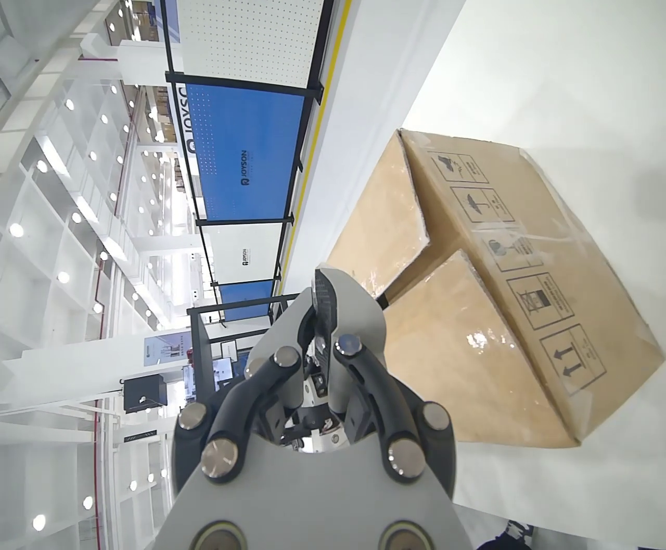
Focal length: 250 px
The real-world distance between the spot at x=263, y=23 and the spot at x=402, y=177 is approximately 7.2 ft.
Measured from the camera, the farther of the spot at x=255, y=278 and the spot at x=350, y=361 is the spot at x=255, y=278.
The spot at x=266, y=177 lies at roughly 8.5 ft from the camera.
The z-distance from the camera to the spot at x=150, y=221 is 18.3 ft.
